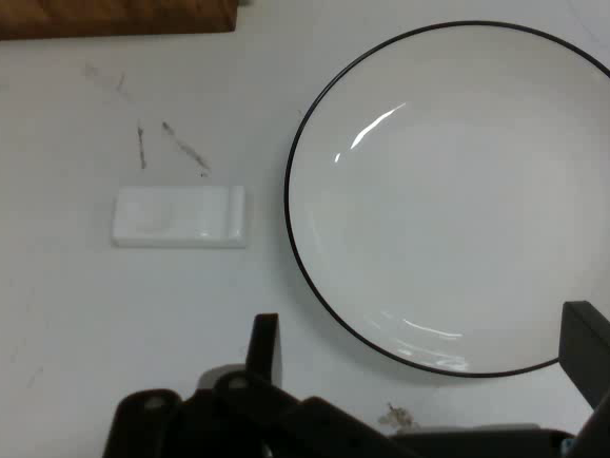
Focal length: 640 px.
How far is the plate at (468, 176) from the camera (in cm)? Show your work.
Physical span ≈ 17.4 cm
Edges: (467, 22), (467, 375)
Apparent span = 375 - 22 = 353 px
Depth = focal length × physical span / apparent span = 640 × 17.4 / 353 = 31.5 cm
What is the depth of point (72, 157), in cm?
36.8
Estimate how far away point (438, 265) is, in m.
0.322
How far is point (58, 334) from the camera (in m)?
0.340
